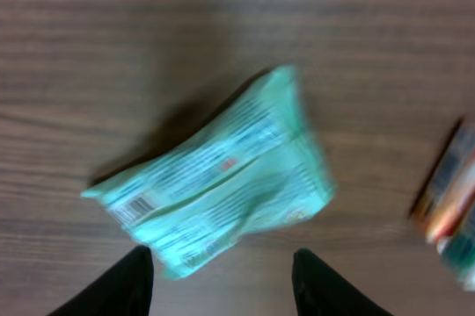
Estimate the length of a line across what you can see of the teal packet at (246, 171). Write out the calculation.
Physical span ≈ 11.4 cm
Edge pixels: (139, 241), (308, 132)
Span in pixels = √((308 − 139)² + (241 − 132)²) = 201 px
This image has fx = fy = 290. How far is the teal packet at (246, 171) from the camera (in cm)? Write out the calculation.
Depth = focal length × physical span ÷ span in pixels = 290 × 11.4 ÷ 201 = 16.4 cm
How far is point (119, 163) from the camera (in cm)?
16.2
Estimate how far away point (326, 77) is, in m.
0.152
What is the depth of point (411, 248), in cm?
21.2
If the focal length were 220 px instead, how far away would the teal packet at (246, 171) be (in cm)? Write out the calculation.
Depth = focal length × physical span ÷ span in pixels = 220 × 11.4 ÷ 201 = 12.5 cm
